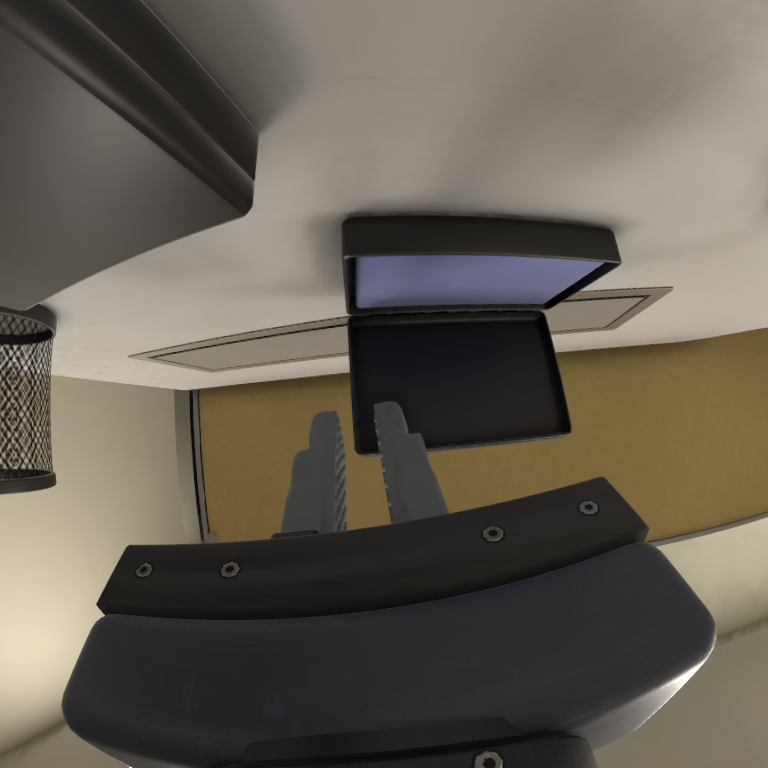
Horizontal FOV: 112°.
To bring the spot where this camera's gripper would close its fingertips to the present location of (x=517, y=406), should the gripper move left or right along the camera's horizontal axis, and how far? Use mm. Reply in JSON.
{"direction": "right", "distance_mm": 78}

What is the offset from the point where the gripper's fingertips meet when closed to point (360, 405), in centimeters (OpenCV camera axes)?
(-0.1, -0.8, 2.5)

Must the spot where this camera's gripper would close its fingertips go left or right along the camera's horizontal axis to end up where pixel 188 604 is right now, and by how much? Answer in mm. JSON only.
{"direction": "left", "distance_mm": 25}

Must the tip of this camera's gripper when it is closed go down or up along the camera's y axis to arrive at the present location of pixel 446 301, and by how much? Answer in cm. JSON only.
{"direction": "up", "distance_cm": 5.8}

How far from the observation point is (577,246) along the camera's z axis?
12.9 centimetres

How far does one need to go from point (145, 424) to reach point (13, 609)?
174.7cm

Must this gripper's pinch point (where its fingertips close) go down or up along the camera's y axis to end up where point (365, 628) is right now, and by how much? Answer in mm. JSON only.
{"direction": "down", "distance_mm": 19}

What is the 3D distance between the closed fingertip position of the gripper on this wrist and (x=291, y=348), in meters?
0.188

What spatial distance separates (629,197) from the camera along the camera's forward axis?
0.355ft

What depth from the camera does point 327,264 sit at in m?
0.165

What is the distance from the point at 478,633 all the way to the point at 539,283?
0.151 m

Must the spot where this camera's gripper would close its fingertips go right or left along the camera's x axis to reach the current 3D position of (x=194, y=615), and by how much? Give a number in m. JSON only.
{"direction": "left", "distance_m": 0.023}

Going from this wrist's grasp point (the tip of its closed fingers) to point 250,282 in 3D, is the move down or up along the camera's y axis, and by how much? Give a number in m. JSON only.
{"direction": "up", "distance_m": 0.067}

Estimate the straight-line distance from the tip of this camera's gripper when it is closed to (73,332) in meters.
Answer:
0.212

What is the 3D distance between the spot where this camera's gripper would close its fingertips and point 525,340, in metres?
0.106

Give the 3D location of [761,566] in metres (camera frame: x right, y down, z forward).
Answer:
(2.779, 1.344, 1.690)

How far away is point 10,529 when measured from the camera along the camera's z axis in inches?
54.54

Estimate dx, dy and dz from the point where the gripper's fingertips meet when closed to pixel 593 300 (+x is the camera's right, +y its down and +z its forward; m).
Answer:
(0.151, -0.074, 0.070)

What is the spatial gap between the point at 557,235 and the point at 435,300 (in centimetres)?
6.9

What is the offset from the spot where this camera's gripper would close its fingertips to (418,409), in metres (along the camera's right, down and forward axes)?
(0.027, -0.006, 0.026)
